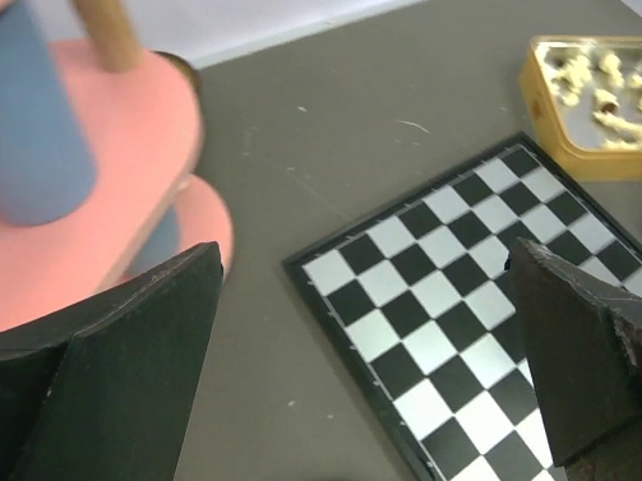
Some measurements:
Q: Are the gripper fingertips closer than 8 centimetres to the blue cup at (17, 149)? Answer in JSON.
A: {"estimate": false}
